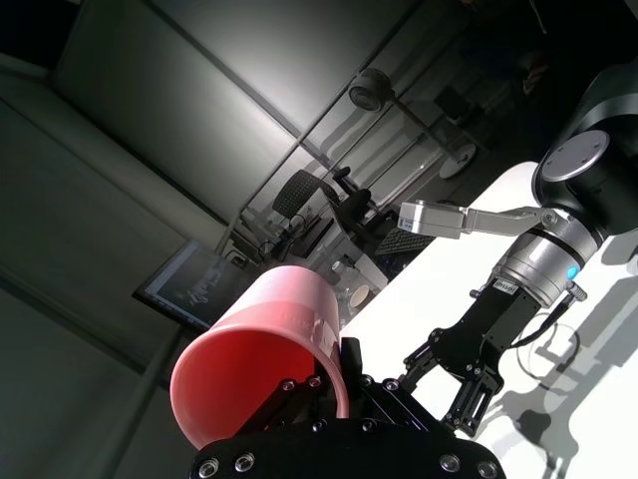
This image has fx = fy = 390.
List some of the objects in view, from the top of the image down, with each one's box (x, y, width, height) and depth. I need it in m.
black office chair: [333, 167, 65, 64], 3.076 m
black keyboard: [375, 228, 60, 27], 1.404 m
computer monitor: [133, 240, 124, 92], 1.196 m
paper cup: [350, 285, 26, 25], 1.096 m

